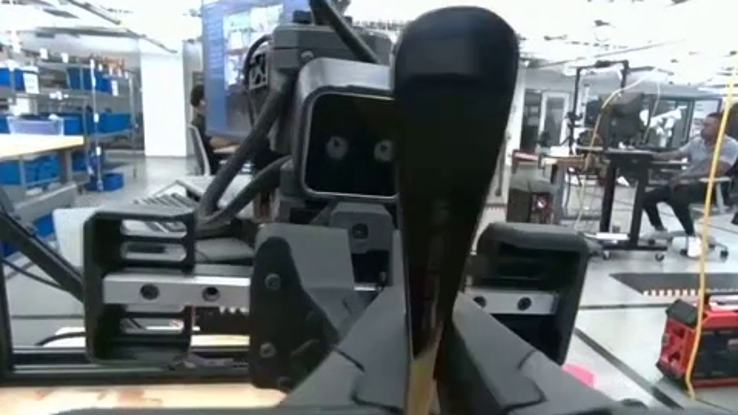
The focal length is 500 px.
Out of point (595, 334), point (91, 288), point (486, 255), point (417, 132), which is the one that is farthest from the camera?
point (595, 334)

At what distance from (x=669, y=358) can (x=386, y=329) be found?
2741 millimetres

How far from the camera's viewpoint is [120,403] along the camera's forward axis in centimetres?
59.9

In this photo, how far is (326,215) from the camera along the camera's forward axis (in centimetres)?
19.7

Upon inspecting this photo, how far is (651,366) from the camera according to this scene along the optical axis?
2463 mm

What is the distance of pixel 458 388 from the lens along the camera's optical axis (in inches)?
3.33

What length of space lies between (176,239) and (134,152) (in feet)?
17.882

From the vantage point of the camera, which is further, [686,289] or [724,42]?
[724,42]

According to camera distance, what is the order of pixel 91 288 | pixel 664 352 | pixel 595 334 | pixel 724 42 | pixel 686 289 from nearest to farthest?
pixel 91 288, pixel 664 352, pixel 595 334, pixel 686 289, pixel 724 42

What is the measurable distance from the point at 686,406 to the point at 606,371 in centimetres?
37.9

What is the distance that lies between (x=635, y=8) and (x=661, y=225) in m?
2.088

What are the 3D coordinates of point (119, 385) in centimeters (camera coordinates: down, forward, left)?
(23.3, 64.0, 32.7)

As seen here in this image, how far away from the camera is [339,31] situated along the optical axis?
0.228m

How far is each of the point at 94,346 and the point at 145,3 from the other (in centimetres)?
557.0

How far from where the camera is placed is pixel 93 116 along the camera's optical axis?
476.1cm

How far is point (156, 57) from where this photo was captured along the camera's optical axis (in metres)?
4.797

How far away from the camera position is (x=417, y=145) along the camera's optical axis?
0.066m

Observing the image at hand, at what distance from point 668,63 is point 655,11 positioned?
0.516 meters

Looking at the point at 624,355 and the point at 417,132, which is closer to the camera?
the point at 417,132

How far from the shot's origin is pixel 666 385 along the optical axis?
228.8 cm

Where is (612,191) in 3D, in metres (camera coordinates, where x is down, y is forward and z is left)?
(-0.144, 4.428, -2.191)

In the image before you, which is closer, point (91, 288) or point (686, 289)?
point (91, 288)

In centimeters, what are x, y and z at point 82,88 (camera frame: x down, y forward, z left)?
(-113.4, 475.5, 273.2)
